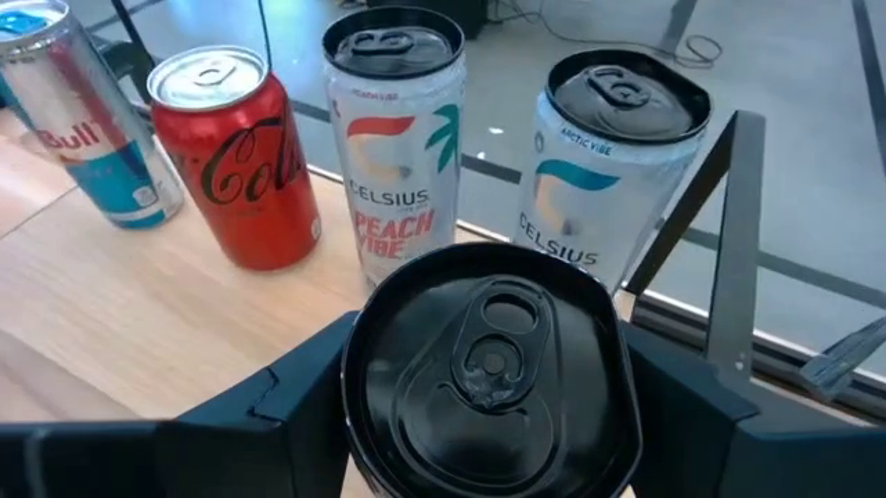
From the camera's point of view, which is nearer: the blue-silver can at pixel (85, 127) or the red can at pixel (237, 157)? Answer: The red can.
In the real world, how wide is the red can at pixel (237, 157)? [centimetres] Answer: About 6.1cm.
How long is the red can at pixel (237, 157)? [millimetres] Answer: About 128mm.
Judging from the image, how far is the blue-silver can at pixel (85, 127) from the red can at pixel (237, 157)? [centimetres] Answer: About 11.1cm.
